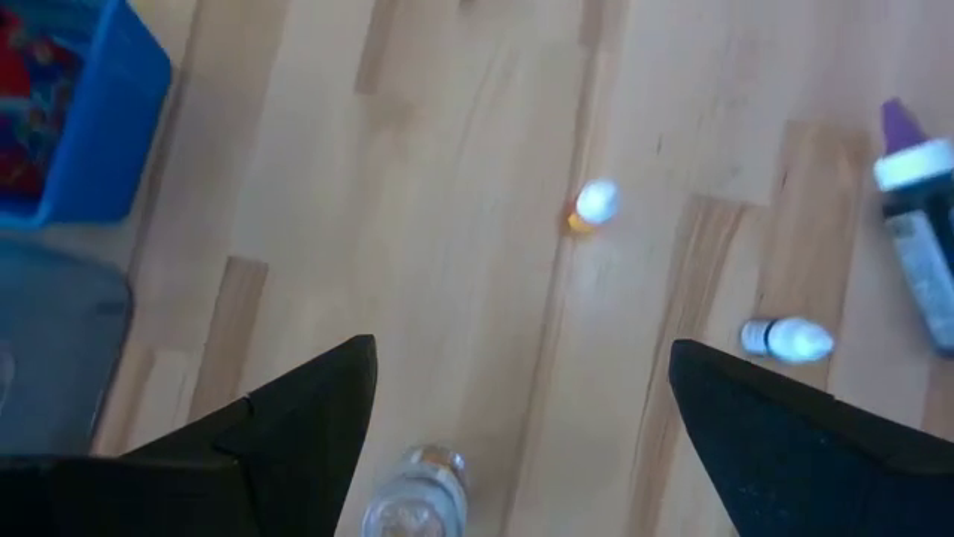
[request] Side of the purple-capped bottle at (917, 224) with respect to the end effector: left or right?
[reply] It's right for the purple-capped bottle at (917, 224).
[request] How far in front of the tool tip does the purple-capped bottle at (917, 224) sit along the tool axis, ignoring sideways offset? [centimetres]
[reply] Something like 11.3 centimetres.
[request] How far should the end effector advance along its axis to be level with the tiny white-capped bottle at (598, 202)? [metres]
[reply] Close to 0.108 metres.
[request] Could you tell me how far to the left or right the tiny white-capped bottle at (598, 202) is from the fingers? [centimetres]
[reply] 4.0 centimetres right, approximately.
